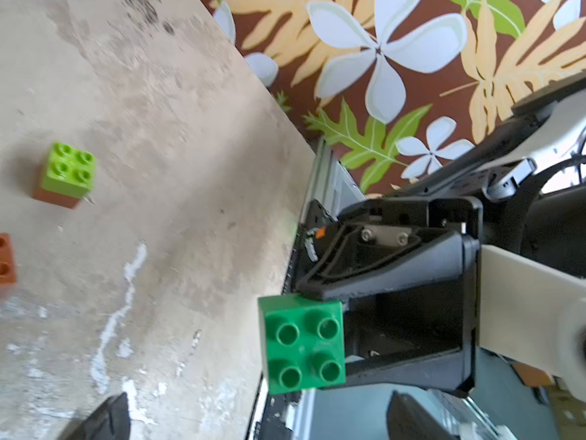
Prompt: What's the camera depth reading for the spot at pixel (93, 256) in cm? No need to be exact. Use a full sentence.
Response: From where the picture was taken, the spot at pixel (93, 256) is about 27 cm away.

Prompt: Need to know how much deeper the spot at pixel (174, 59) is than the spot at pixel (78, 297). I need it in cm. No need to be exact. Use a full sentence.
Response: Along the optical axis, the spot at pixel (174, 59) is offset behind the spot at pixel (78, 297) by 20 cm.

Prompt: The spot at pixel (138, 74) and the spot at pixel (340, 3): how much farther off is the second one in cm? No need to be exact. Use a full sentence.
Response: The depth gap between the spot at pixel (138, 74) and the farther spot at pixel (340, 3) is 21 cm.

